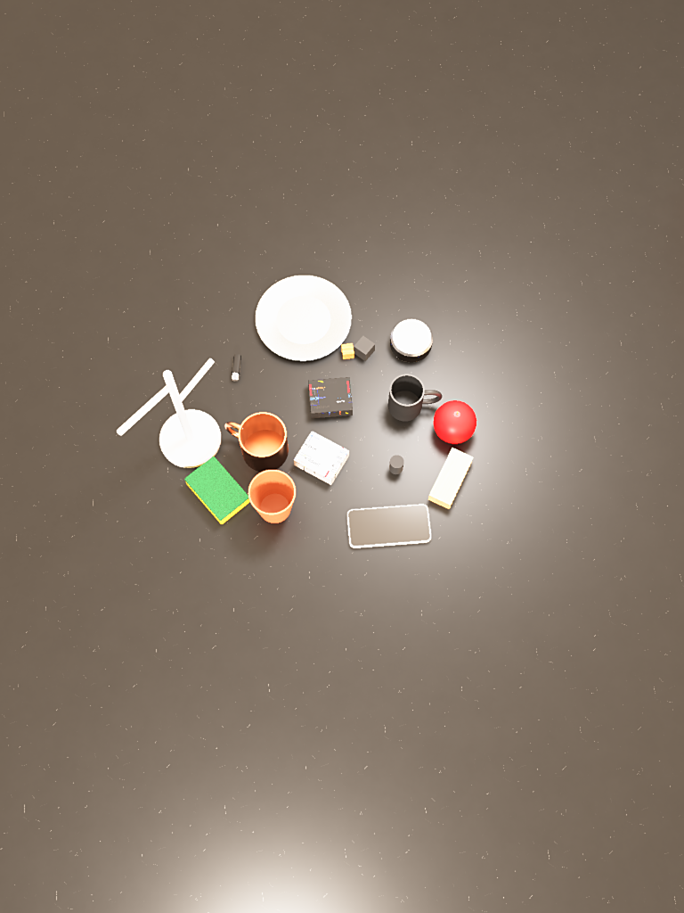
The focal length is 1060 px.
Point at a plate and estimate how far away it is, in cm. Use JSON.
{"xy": [303, 317], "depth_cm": 216.7}
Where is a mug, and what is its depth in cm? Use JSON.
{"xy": [409, 397], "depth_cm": 210.5}
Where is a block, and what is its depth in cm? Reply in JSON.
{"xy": [451, 478], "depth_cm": 202.1}
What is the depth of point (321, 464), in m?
2.027
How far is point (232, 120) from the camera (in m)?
2.343
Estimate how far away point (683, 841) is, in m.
1.817
